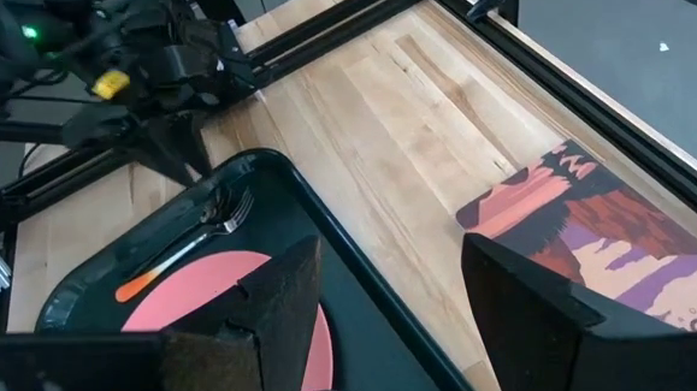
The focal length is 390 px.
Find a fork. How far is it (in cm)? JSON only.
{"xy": [130, 289], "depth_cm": 46.0}
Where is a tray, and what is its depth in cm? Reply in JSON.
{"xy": [393, 362], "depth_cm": 35.1}
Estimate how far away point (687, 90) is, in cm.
134.8
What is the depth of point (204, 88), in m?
0.469
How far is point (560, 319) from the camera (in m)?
0.063
